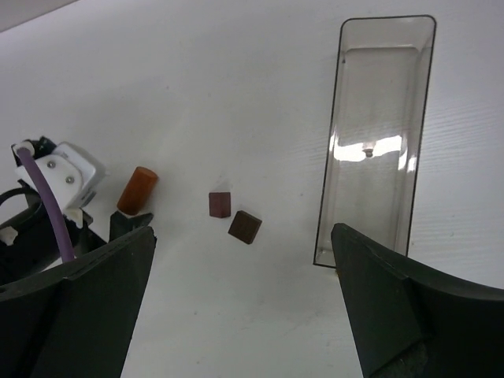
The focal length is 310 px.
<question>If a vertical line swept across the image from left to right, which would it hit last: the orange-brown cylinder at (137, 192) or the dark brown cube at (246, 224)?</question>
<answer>The dark brown cube</answer>
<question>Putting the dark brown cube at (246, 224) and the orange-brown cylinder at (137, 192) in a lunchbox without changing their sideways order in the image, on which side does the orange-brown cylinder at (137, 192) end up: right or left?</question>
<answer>Left</answer>
